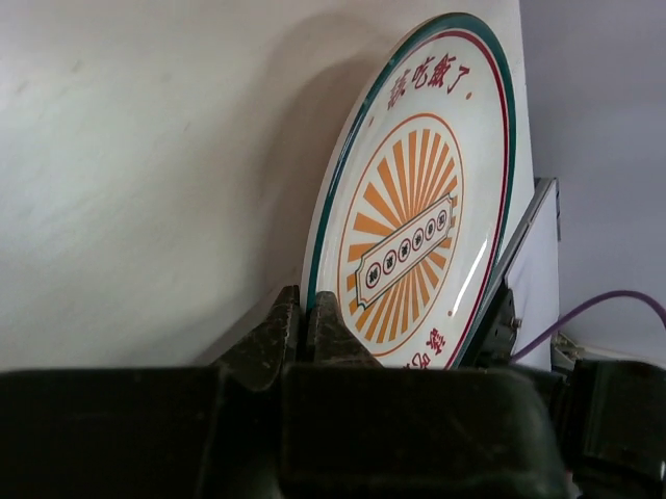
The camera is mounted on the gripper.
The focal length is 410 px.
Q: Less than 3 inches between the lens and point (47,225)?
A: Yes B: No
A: B
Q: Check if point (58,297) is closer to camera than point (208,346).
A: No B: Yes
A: B
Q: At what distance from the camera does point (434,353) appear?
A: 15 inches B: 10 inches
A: B
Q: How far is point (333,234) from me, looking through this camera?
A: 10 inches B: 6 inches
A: B
